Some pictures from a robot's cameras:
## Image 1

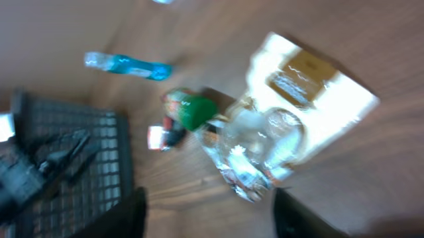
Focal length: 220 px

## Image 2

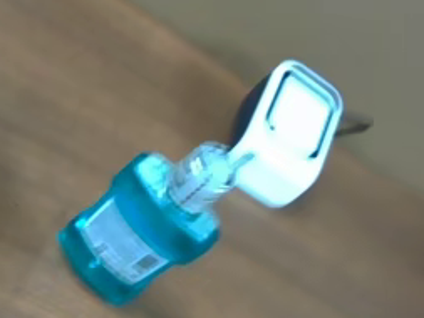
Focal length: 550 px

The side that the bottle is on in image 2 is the left.
